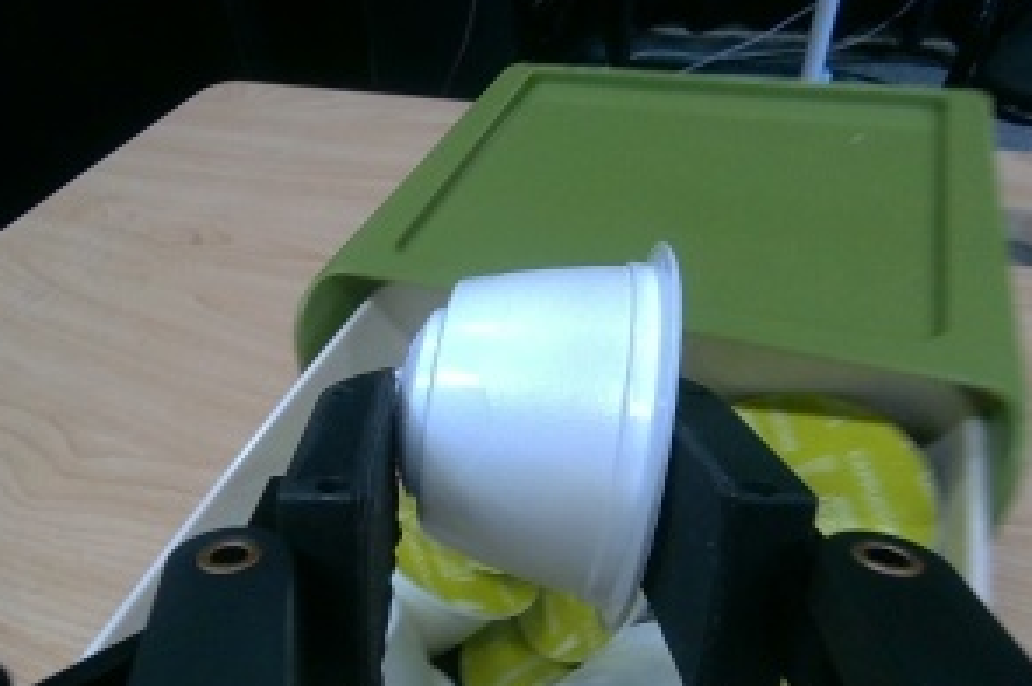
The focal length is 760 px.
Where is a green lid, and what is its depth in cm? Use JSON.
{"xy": [816, 187], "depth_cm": 18.6}
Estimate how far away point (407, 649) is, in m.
0.15
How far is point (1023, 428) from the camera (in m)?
0.12
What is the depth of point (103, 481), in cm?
31.6
